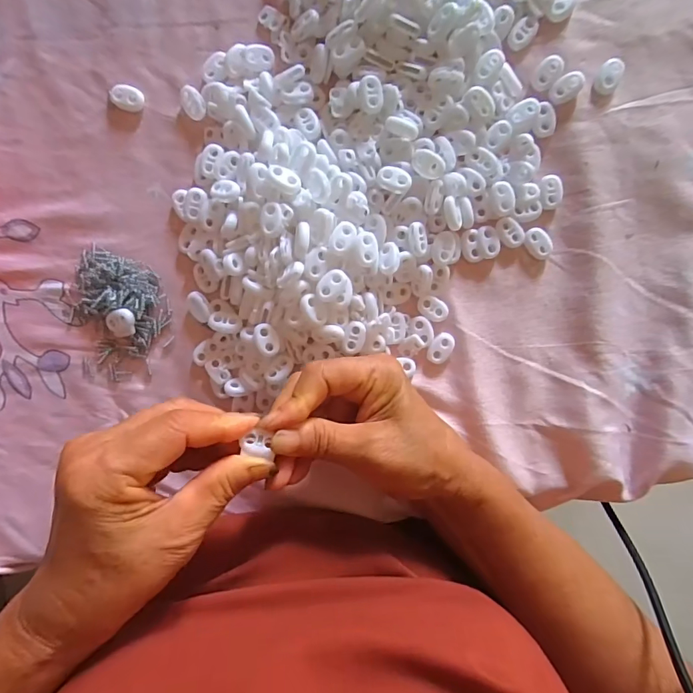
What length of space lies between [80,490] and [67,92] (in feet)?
0.898

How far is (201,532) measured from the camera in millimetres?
218

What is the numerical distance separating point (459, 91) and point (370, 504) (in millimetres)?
284

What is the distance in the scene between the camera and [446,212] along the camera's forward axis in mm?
285

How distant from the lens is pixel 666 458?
29.9cm

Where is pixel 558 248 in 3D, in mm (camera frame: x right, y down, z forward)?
(147, -68, 304)

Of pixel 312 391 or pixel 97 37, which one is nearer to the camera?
pixel 312 391

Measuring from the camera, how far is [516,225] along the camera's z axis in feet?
0.976

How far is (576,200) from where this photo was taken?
29.8 cm

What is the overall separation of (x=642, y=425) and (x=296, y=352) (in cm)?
24.6

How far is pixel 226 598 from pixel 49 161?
309 millimetres

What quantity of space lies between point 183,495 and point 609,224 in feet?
1.027

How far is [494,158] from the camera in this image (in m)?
0.289

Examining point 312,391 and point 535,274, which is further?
point 535,274

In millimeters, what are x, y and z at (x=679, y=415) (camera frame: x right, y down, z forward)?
(224, 47, 295)

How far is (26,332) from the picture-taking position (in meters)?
0.316

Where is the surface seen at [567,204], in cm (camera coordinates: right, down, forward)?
(15.1, -9.7, 29.9)

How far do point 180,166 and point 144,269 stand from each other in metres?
0.077

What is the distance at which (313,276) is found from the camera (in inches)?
10.95

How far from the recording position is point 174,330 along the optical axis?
31.4cm
